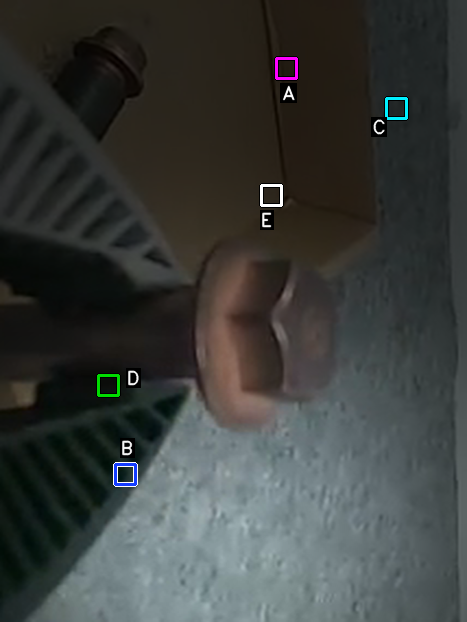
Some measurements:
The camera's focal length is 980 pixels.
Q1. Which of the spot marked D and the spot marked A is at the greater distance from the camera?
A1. spot marked A

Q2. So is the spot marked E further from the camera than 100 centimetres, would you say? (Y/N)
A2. N

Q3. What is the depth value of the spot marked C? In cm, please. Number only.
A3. 46.5

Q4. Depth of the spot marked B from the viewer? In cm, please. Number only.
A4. 11.1

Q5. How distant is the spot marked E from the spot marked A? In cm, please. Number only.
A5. 4.7

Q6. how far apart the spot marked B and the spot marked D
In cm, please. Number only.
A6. 1.3

